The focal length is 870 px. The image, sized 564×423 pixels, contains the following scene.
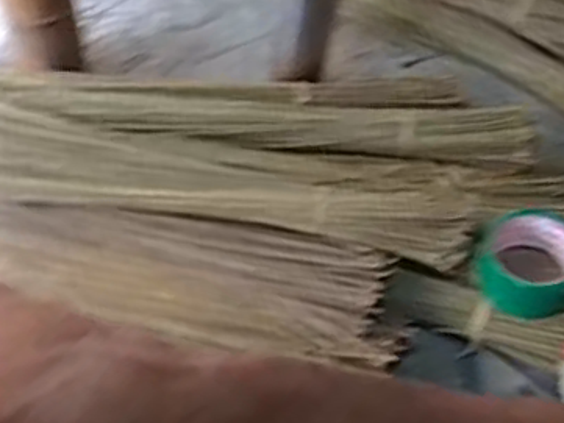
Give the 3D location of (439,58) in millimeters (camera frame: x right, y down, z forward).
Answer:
(191, -185, 1058)

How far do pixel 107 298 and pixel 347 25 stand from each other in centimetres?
48.5

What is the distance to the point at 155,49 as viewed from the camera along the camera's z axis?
1070 mm

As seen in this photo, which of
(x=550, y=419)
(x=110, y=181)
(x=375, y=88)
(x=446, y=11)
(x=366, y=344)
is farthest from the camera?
(x=446, y=11)

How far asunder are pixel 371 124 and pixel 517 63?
0.236 metres

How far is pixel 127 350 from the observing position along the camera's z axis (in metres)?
0.300

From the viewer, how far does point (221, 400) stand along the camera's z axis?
303mm

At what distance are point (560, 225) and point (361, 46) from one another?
1.242 ft

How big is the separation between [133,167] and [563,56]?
518mm

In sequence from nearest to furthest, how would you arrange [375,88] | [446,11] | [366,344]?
[366,344] → [375,88] → [446,11]

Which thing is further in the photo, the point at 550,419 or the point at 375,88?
the point at 375,88

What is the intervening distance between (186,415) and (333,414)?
0.198 ft

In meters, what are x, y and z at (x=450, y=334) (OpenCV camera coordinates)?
(0.160, 0.117, 0.829)

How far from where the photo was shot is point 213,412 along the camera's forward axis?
30.1cm

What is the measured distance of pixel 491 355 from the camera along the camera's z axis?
825 mm

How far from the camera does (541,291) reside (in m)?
0.809

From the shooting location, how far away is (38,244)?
2.799ft

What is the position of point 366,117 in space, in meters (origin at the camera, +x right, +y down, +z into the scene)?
(0.087, -0.096, 0.897)

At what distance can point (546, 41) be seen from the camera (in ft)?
3.337

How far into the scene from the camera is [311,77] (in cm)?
98.1

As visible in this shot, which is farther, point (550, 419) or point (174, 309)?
point (174, 309)

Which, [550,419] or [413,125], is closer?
[550,419]

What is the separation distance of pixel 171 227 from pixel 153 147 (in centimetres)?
8.8
